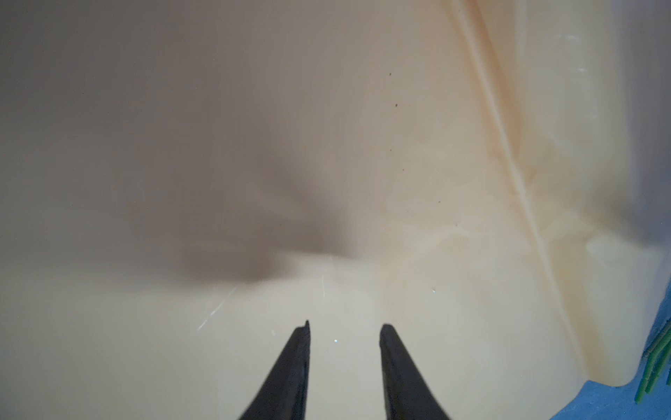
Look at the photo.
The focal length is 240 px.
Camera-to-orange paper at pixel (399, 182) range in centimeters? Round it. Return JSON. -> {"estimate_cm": 13}
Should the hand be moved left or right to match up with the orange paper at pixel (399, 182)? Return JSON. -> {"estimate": "right"}
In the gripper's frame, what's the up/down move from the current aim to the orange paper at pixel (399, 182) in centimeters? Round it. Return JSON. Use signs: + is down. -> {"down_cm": -4}
